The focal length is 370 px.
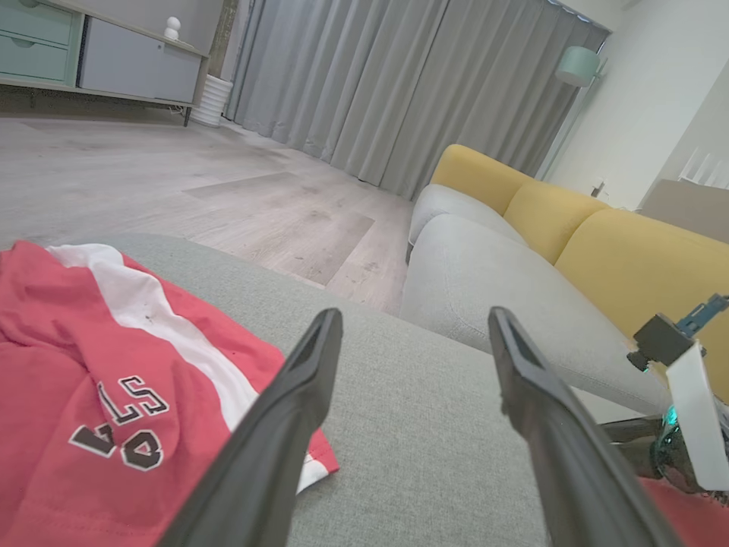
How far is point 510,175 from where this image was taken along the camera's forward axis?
2.615 meters

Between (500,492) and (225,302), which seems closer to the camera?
(500,492)

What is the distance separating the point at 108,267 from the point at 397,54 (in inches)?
140.61

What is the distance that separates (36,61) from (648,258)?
2.387m

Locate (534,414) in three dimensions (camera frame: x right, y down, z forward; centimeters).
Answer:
(3.3, 2.7, 6.7)

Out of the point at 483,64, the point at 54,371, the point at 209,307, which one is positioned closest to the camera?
the point at 54,371

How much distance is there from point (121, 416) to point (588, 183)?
266.3cm

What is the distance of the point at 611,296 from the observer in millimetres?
1093

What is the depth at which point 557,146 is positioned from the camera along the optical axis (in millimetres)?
3107

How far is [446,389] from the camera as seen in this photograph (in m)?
0.336

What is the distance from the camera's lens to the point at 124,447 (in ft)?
0.524

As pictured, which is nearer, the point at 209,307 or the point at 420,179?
the point at 209,307

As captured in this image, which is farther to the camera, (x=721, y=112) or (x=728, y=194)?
(x=721, y=112)

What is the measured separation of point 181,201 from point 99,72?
920 mm

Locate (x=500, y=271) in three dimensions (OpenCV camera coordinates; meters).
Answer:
(0.347, -0.005, 0.911)

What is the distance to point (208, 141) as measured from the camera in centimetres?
256.2

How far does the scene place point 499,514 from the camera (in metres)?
0.224

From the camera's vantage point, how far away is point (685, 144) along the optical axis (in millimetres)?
1506

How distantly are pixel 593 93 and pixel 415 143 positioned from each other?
1518 mm

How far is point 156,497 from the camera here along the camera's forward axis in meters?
0.152

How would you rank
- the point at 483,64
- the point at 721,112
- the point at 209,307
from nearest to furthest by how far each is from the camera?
the point at 209,307
the point at 721,112
the point at 483,64

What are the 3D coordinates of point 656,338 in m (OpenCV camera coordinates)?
(0.217, 0.048, 0.247)

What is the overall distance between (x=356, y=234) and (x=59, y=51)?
1.464 metres
